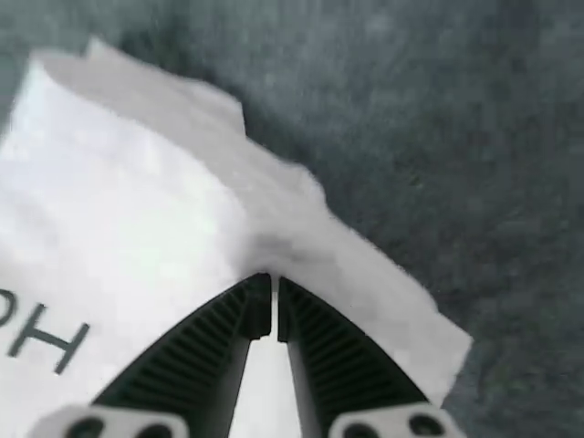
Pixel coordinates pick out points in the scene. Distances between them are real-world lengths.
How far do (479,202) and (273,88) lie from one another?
77mm

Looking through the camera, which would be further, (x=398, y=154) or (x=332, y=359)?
(x=398, y=154)

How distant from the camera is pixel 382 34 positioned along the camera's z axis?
4.95 inches

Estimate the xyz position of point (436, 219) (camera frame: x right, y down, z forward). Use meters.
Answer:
(0.046, 0.000, 0.139)

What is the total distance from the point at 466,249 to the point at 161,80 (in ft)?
0.374

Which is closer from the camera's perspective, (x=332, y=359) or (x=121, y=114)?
(x=332, y=359)

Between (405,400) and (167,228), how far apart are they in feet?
0.305

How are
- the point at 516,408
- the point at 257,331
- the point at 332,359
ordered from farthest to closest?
the point at 516,408
the point at 257,331
the point at 332,359

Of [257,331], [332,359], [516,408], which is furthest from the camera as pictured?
[516,408]

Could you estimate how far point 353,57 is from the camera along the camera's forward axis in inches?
5.01

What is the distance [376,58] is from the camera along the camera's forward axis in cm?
12.7

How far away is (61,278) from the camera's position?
0.141m

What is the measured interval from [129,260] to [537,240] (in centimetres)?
13.9

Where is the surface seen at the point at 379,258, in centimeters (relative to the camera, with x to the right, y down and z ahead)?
(2.6, 1.3, 13.8)

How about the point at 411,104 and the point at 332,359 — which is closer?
the point at 332,359

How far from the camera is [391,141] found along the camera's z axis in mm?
133

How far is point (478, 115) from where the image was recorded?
0.132 metres

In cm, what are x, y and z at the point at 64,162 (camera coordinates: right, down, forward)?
(-7.6, -1.8, 13.3)

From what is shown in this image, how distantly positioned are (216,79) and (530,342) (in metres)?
0.142

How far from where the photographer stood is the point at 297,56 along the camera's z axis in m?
0.127

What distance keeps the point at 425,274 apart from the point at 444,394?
0.046 m

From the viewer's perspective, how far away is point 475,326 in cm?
14.8

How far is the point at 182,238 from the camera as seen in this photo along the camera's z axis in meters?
0.138
